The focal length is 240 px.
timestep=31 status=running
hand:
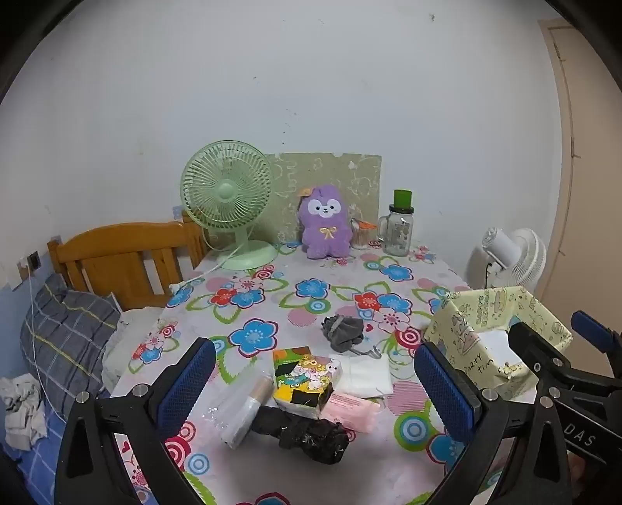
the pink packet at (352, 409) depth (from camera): 0.237 metres
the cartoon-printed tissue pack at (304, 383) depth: 0.239 metres
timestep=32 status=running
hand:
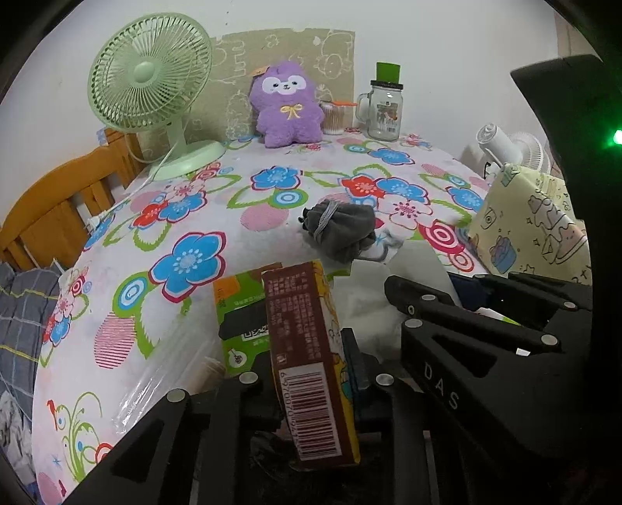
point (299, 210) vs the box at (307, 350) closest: The box at (307, 350)
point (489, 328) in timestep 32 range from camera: 0.067 metres
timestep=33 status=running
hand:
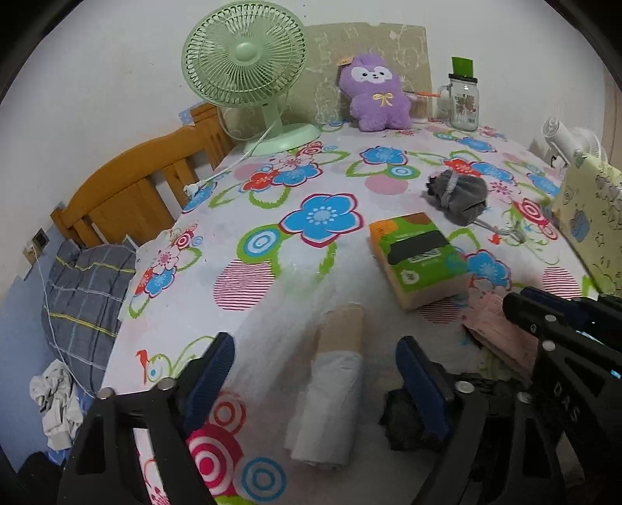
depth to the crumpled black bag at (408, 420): 0.093 metres
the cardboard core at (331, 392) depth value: 0.115 metres
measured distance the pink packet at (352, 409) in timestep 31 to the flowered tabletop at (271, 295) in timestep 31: 0.306 metres
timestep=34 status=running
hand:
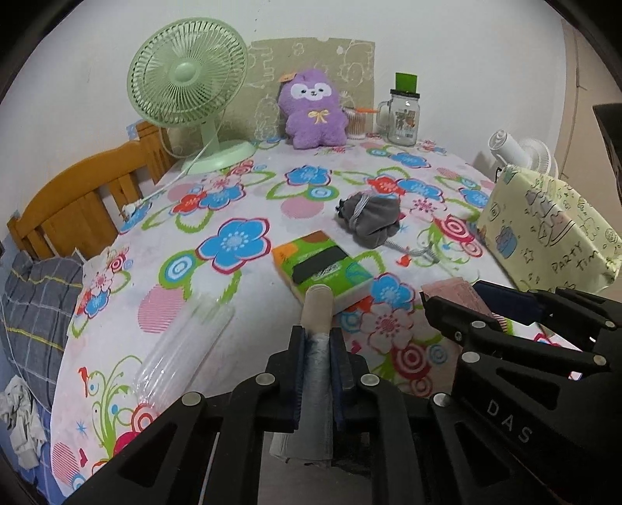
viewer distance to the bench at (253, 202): 0.307 metres
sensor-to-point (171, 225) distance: 0.282 metres
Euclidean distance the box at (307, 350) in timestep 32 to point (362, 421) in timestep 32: 0.029 metres
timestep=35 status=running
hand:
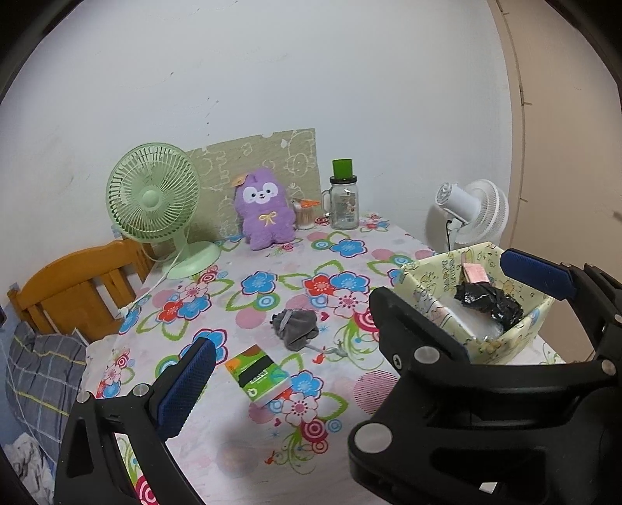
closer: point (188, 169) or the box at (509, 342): The box at (509, 342)
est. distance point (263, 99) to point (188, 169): 0.318 metres
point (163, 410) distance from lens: 0.061 metres
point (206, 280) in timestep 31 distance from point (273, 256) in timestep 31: 0.197 metres
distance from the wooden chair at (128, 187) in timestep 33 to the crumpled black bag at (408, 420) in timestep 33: 0.870 metres
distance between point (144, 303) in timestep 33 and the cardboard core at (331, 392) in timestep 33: 0.209 metres
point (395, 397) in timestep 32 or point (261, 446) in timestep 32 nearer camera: Point (395, 397) in timestep 32
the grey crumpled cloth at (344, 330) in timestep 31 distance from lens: 0.349 metres
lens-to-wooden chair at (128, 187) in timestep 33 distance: 0.566 metres
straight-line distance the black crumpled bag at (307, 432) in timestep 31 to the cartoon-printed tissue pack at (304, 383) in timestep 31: 0.056 metres
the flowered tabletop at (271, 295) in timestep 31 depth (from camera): 0.492 metres
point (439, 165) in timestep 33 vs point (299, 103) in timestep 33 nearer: Point (439, 165) in timestep 33
